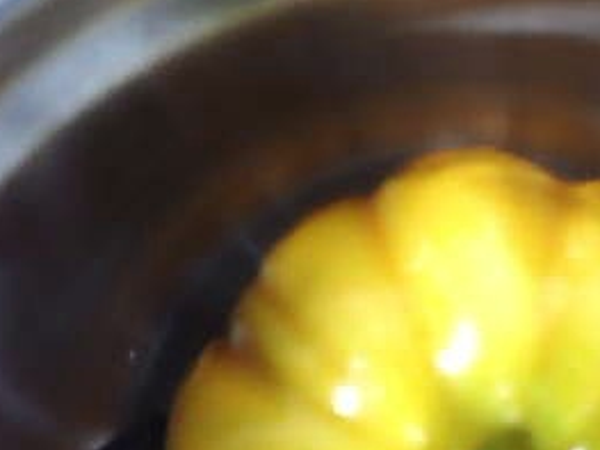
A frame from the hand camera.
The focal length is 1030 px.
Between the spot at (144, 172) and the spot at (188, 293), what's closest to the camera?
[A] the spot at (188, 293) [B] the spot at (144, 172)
[B] the spot at (144, 172)
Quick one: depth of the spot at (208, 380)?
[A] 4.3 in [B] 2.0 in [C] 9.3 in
[A] 4.3 in
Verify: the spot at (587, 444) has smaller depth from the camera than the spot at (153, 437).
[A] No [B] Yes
[B] Yes
